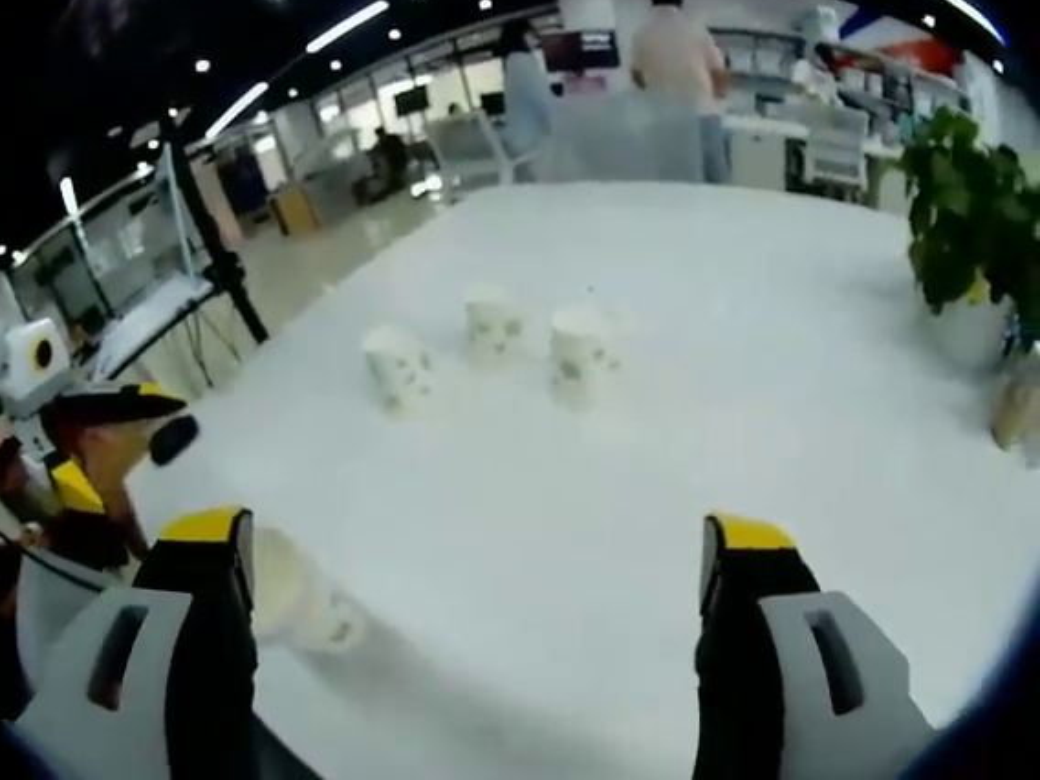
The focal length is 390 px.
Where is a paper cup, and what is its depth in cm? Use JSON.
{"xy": [400, 359], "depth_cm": 35.5}
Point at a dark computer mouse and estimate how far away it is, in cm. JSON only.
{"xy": [174, 436], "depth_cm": 42.6}
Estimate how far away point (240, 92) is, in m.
3.918
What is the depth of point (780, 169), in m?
1.815
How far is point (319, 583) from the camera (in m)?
0.174
